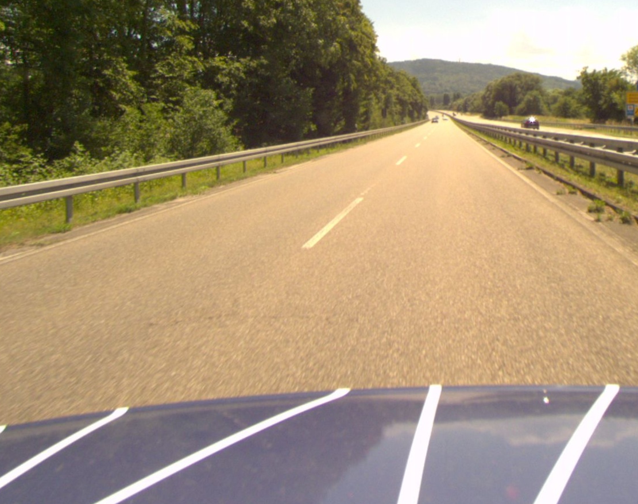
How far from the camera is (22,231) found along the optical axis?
11.0 metres

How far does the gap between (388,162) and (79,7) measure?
45.2ft

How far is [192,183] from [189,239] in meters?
8.81

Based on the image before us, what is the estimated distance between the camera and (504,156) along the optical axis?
18.7m

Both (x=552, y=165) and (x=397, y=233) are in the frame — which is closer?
(x=397, y=233)

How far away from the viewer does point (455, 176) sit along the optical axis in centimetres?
1426

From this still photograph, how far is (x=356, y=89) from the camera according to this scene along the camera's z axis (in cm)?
4363

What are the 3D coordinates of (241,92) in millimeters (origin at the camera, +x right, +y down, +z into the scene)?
(-4945, -10333, 34579)

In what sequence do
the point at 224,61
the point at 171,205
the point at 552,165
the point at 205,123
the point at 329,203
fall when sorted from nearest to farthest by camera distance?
1. the point at 329,203
2. the point at 171,205
3. the point at 552,165
4. the point at 205,123
5. the point at 224,61

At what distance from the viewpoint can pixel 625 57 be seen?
1821 inches

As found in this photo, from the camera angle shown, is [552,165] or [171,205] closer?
[171,205]

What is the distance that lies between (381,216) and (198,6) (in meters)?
27.9

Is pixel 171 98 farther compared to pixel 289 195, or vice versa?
pixel 171 98

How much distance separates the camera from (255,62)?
28.5 meters

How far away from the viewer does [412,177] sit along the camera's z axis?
14671 millimetres

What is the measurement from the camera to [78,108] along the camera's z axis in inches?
935

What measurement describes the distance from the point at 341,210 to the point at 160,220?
3237 mm

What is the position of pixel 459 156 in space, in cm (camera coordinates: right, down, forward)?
(592, -383, 2126)

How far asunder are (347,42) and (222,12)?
8362 millimetres

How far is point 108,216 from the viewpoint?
1122 cm

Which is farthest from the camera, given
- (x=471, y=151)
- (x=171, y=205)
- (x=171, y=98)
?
(x=171, y=98)

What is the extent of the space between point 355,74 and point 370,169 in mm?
26709

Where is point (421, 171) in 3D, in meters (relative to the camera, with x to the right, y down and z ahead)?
(3.19, -2.38, 15.95)
